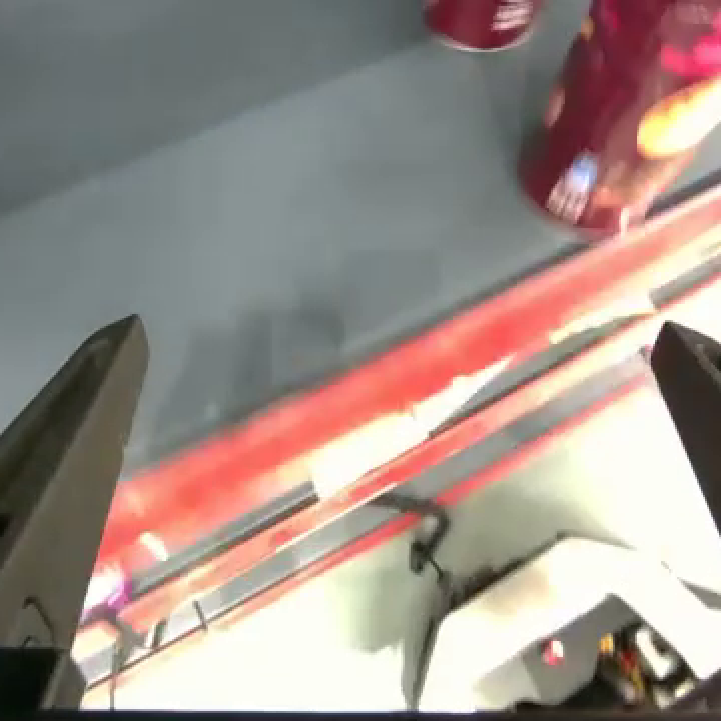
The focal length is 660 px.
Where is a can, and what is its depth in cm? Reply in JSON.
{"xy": [661, 71], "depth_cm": 22.6}
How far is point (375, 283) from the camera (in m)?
0.304
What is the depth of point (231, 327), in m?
0.295
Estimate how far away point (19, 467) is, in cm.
8.9
